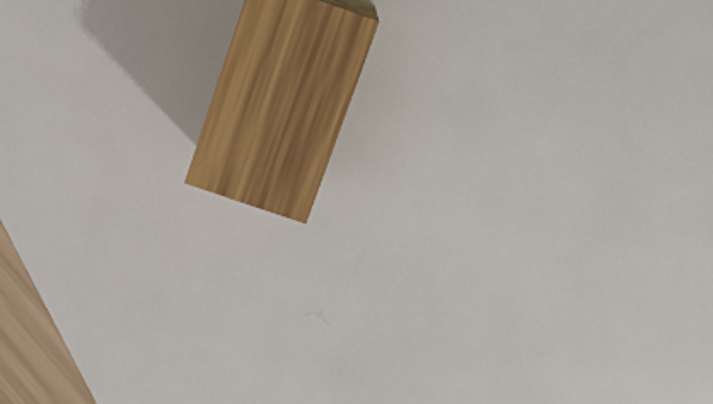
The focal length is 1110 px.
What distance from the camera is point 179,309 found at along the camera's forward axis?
33.0cm

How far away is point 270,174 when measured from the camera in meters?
0.283

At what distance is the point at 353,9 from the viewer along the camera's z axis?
10.98 inches

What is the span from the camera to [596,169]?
32.0 cm

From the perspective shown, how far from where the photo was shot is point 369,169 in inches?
12.55

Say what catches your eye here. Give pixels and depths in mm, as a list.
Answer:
- block (282,94): 277 mm

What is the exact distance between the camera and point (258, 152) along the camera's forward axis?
28.1cm

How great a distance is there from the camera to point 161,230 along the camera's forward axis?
32.3cm

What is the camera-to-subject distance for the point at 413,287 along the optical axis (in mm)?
329
